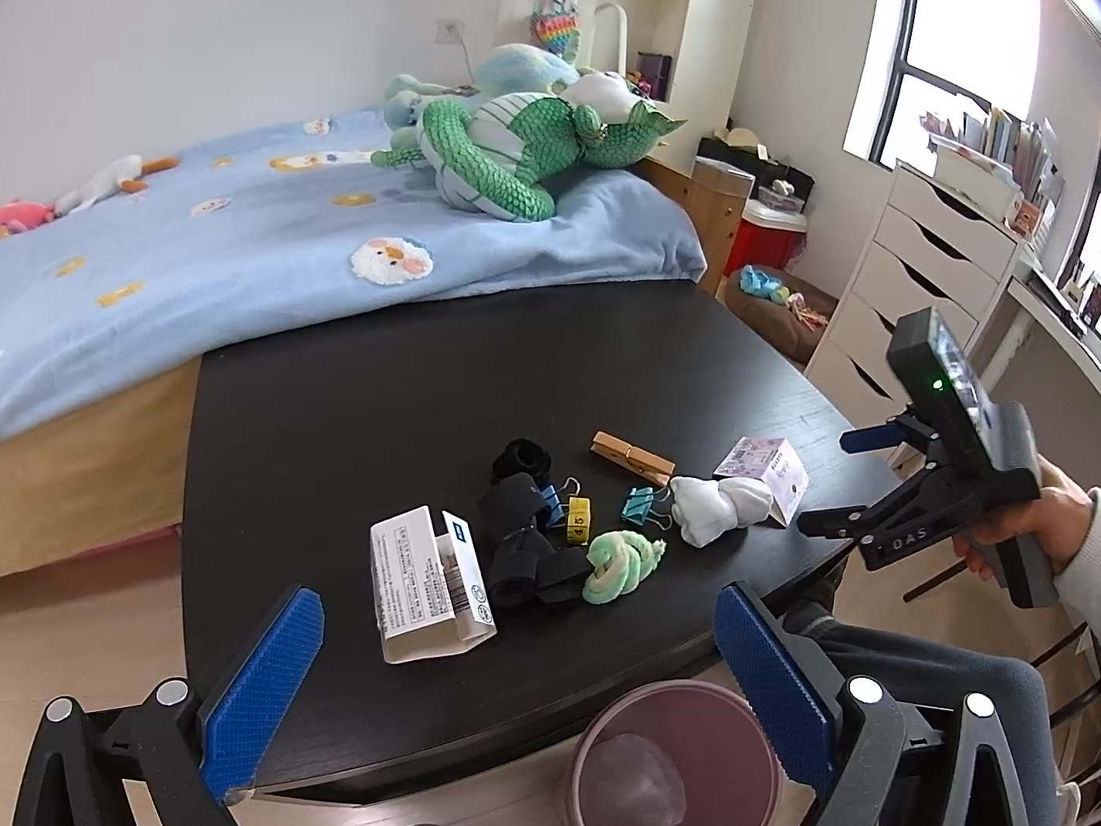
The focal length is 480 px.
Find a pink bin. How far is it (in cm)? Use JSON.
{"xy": [704, 725], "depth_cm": 42.4}
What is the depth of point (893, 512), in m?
0.209
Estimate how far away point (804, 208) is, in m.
1.386
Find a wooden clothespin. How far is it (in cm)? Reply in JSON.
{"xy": [644, 463], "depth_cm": 32.2}
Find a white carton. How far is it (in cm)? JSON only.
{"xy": [429, 592], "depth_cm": 21.0}
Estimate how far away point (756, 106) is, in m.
1.325
